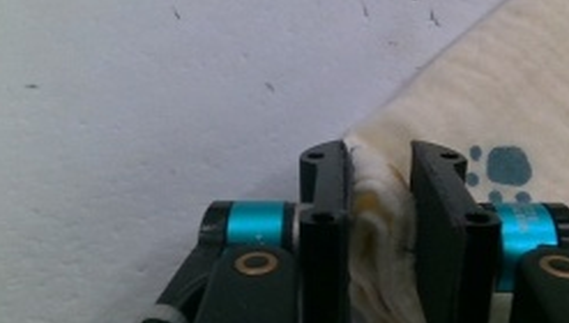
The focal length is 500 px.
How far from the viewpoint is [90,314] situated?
10.3 centimetres

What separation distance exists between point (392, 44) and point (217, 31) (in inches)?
1.89

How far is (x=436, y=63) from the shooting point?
0.126 meters

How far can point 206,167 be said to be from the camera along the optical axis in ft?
0.386

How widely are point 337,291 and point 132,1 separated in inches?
3.87

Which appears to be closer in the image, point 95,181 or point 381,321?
point 381,321

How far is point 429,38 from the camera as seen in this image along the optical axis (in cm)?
13.9

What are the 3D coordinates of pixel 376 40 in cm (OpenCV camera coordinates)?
(2.6, -3.4, 13.8)

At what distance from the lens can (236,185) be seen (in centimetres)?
11.7

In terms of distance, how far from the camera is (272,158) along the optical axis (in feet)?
0.395

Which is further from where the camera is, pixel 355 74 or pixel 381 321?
pixel 355 74

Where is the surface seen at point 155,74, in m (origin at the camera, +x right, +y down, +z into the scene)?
(-0.031, -0.021, 0.126)

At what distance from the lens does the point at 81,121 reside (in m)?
0.120

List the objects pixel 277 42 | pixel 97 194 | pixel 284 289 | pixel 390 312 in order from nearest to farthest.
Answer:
pixel 284 289, pixel 390 312, pixel 97 194, pixel 277 42

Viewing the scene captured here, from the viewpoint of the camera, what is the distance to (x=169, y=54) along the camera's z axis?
129mm

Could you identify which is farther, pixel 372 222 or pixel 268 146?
pixel 268 146

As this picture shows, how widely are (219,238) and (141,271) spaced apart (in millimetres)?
34

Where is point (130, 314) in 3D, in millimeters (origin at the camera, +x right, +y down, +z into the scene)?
(-31, 31, 103)

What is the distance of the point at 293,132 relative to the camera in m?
0.124

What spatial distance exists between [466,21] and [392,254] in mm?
83

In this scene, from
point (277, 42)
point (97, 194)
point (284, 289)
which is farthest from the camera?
point (277, 42)

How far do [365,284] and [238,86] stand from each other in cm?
6.1
